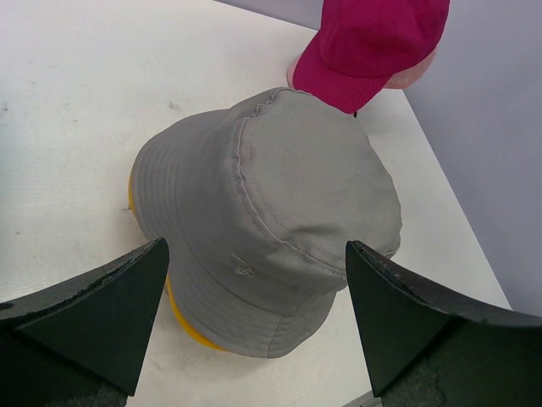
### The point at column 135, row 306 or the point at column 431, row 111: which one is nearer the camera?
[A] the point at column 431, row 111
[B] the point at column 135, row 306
[B]

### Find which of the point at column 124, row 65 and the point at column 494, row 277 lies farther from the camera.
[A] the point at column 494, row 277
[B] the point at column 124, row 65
[A]

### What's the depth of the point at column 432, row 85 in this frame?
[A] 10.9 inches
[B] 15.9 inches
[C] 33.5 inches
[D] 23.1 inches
[C]

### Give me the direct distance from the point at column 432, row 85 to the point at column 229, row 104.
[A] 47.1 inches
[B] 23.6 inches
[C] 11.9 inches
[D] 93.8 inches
[B]

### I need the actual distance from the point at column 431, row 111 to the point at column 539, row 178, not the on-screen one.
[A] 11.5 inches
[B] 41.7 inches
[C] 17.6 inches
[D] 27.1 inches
[A]

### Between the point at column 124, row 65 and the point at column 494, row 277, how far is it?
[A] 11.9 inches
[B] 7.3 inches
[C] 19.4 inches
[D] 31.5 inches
[D]

